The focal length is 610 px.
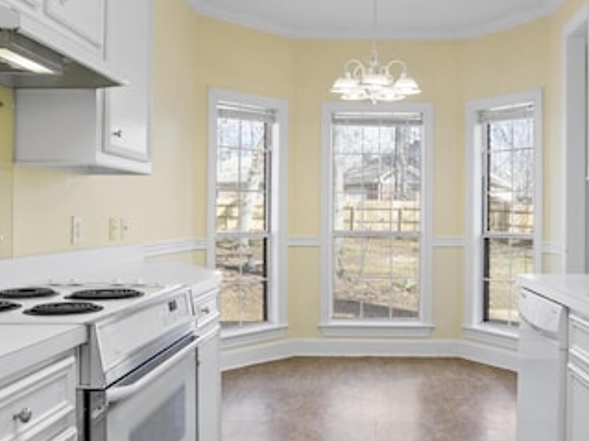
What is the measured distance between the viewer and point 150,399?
1.96m

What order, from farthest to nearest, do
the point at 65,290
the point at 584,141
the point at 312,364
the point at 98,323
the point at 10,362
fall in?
the point at 312,364 > the point at 584,141 > the point at 65,290 > the point at 98,323 > the point at 10,362

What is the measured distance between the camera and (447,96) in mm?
5058

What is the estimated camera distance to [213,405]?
9.12 ft

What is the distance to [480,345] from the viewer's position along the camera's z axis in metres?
4.86

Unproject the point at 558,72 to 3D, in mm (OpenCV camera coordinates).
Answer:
(1898, -1062, 4164)

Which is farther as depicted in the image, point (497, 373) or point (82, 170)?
point (497, 373)

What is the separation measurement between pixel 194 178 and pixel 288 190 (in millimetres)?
857

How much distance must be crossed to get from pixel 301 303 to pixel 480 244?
5.28ft

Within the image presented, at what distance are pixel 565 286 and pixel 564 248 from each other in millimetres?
1941

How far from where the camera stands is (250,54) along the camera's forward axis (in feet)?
16.4

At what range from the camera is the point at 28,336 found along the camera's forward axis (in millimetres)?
1422

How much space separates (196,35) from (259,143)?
947mm

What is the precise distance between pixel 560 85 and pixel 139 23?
2866mm

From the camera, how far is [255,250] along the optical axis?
511cm

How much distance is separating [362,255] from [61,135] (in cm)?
315

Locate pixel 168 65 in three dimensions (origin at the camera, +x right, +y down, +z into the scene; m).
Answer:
(-0.81, -1.02, 4.20)

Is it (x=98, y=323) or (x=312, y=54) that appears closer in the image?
(x=98, y=323)

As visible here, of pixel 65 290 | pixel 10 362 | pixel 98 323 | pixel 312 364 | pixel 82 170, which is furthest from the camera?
pixel 312 364

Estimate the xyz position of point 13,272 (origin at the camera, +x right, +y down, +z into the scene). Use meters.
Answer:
(-1.05, 0.20, 2.46)

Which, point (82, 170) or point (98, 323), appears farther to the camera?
point (82, 170)

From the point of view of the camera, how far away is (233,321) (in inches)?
197

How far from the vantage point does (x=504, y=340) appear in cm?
463
